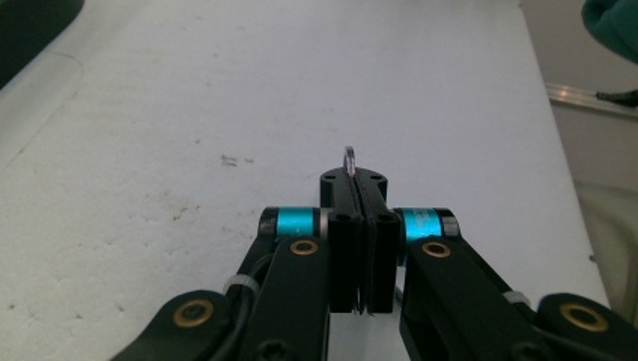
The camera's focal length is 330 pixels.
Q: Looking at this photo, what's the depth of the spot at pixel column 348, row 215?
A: 8.3 centimeters
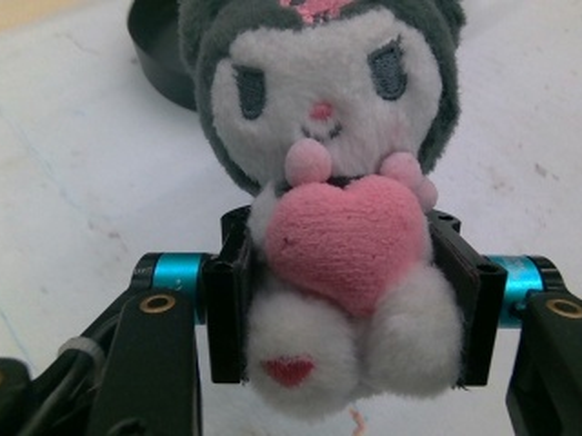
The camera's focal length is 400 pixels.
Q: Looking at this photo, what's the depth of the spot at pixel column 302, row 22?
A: 6.6 centimeters
